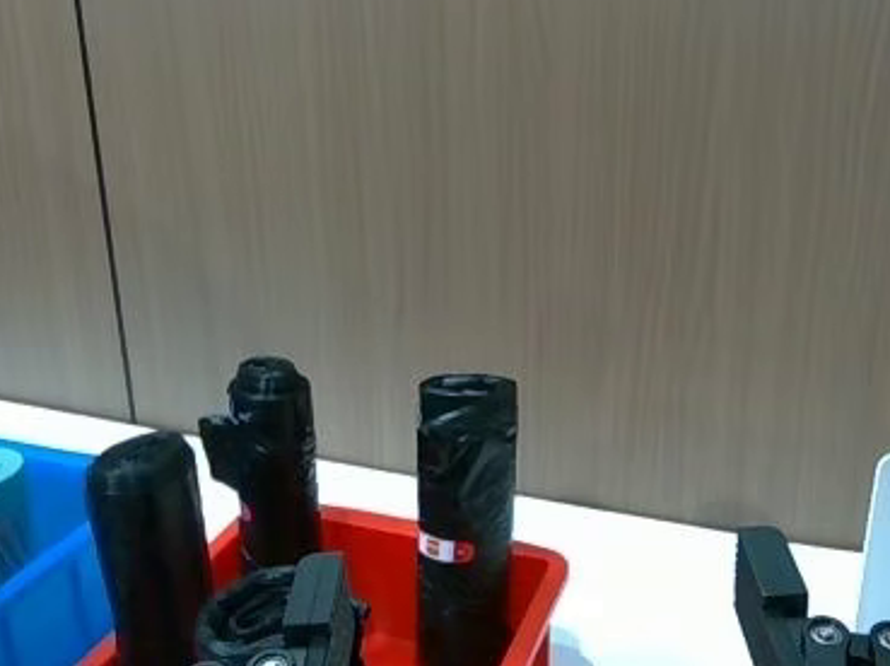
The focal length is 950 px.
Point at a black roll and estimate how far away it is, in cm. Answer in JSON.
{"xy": [464, 409], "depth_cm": 41.9}
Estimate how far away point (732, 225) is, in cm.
55.6
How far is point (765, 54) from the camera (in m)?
0.521
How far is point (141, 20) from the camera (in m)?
0.639
